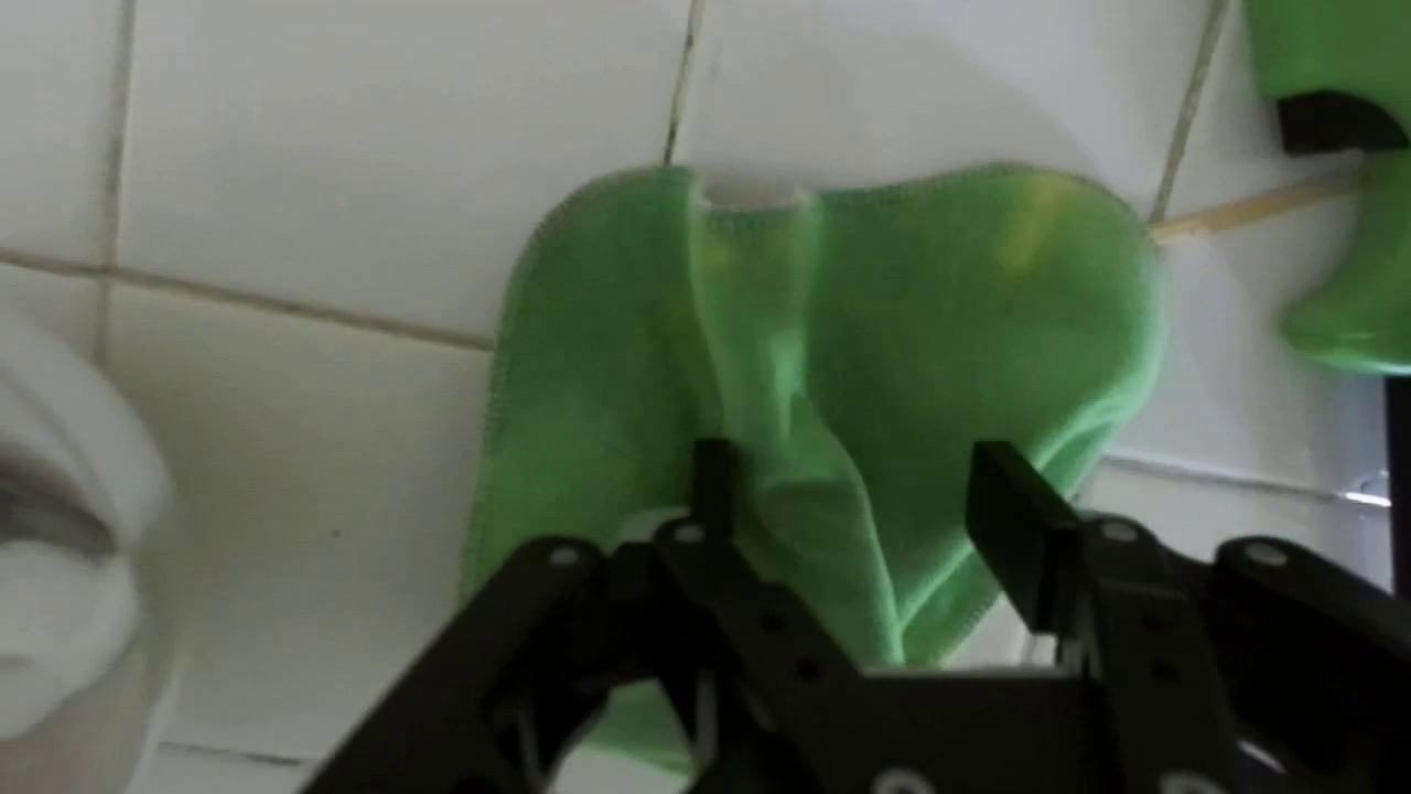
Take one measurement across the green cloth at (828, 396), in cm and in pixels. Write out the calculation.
Real span ~ 13.5 cm
Opposite edges: (499, 341), (1103, 442)
Span in pixels = sqrt((1103 - 499)**2 + (442 - 341)**2) = 612 px
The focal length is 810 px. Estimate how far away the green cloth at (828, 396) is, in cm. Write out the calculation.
Distance from the camera = focal length * real span / span in pixels = 810 * 13.5 / 612 = 17.9 cm
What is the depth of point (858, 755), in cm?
7.3
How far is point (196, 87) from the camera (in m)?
0.16
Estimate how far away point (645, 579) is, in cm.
12.2
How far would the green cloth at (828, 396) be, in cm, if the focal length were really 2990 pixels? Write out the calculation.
Distance from the camera = focal length * real span / span in pixels = 2990 * 13.5 / 612 = 66.0 cm
